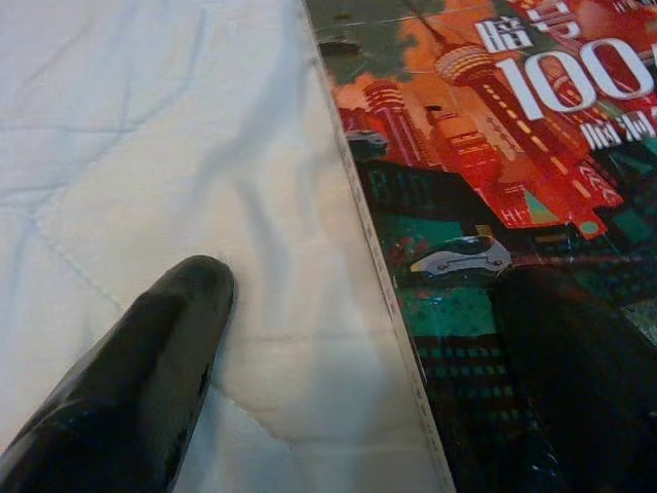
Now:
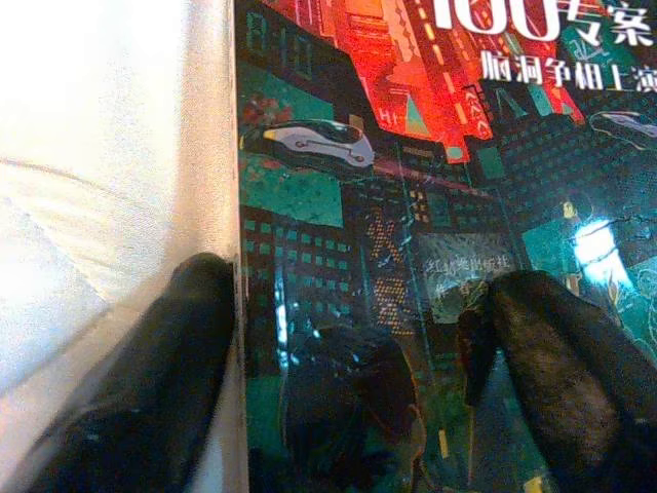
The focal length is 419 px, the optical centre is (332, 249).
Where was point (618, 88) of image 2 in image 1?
out of view
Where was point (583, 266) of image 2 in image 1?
out of view
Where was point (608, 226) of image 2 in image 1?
out of view
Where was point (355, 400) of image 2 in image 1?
out of view
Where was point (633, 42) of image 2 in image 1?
out of view
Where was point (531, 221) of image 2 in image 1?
out of view
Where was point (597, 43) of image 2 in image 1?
out of view
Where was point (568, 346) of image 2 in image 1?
on the gripper
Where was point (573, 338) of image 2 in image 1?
on the gripper
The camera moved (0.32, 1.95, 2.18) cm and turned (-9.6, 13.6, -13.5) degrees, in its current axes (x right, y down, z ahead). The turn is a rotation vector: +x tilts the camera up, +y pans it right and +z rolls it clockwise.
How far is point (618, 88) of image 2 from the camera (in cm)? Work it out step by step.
In image 1: out of view, so can't triangulate
Depth ≈ 12.5 cm
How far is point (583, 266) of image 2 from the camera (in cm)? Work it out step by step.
In image 1: out of view, so can't triangulate
Depth ≈ 10.7 cm
